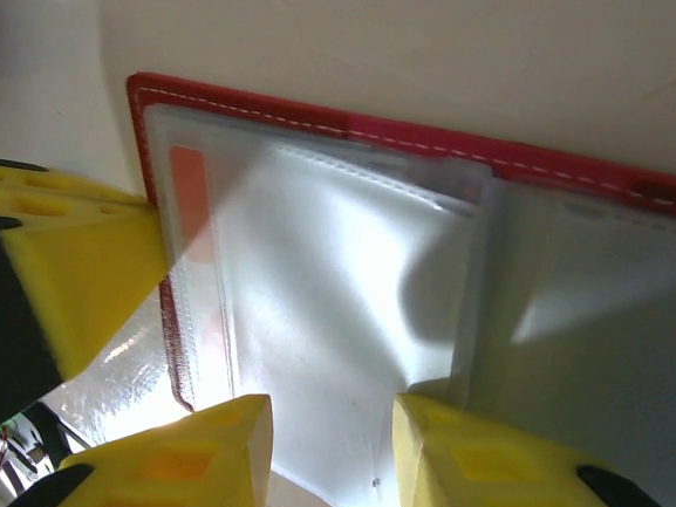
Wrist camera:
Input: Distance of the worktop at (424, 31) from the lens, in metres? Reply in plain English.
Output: The distance between the lens and the worktop at (424, 31) is 0.067m.
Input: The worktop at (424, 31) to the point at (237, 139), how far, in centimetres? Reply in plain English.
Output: The direct distance between the worktop at (424, 31) and the point at (237, 139) works out to 4.2cm.
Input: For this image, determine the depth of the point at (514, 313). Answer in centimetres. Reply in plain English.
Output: The distance between the lens and the point at (514, 313) is 7.7cm.
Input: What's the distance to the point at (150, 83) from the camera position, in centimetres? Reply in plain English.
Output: The distance between the lens and the point at (150, 83) is 10.1cm.
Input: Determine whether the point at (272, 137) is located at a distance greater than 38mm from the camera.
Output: Yes.
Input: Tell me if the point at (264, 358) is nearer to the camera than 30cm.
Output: Yes.
